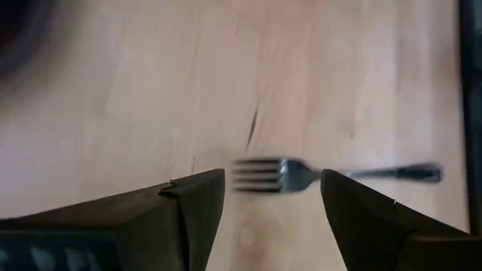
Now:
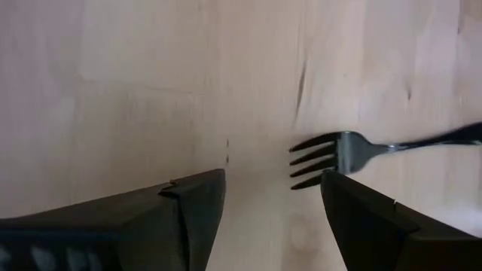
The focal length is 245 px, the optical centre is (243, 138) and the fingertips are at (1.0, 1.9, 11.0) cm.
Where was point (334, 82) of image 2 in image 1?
[281, 122]
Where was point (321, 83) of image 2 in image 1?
[270, 123]
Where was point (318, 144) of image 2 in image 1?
[266, 165]
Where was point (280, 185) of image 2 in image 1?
[233, 195]
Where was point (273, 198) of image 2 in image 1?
[229, 205]
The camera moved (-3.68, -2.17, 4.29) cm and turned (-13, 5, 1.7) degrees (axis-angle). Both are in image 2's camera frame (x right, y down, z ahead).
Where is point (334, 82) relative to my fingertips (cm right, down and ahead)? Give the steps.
Same point in image 1: (281, 122)
Lens distortion: small
With the camera's turn undone = (281, 122) rotated by (13, -5, -1.7) degrees = (259, 64)
Disparity in x = 259 − 334 = -75 px
Pixels from centre = 259 − 243 = 16 px
Depth = (focal length × move right − pixels from centre × move ahead) / disparity = (245 × (-3.68) − 16 × 4.29) / (-75) = (-901.6 − 68.64) / (-75) = -970.24 / (-75) = 12.9 cm
Right of the camera = (x − centre x) × depth / focal length = (334 − 243) × 12.9 / 245 = 4.8 cm
Down from the camera = (y − centre y) × depth / focal length = (82 − 138) × 12.9 / 245 = -2.9 cm
From the fingertips = (right, down, depth) − fingertips = (4.8, -2.9, 12.9) − (1.0, 1.9, 11.0) = (3.8, -4.8, 1.9) cm
Between the fingers? no
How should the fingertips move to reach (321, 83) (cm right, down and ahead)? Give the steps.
Same point in image 1: (270, 123)
Lens distortion: small
With the camera's turn undone = (270, 123) rotated by (13, -5, -1.7) degrees = (248, 65)
Disparity in x = 248 − 321 = -73 px
Pixels from centre = 248 − 243 = 5 px
Depth = (focal length × move right − pixels from centre × move ahead) / disparity = (245 × (-3.68) − 5 × 4.29) / (-73) = (-901.6 − 21.45) / (-73) = -923.05 / (-73) = 12.6 cm
Right of the camera = (x − centre x) × depth / focal length = (321 − 243) × 12.6 / 245 = 4.0 cm
Down from the camera = (y − centre y) × depth / focal length = (83 − 138) × 12.6 / 245 = -2.8 cm
From the fingertips = (right, down, depth) − fingertips = (4.0, -2.8, 12.6) − (1.0, 1.9, 11.0) = (3.0, -4.7, 1.6) cm
Between the fingers? no
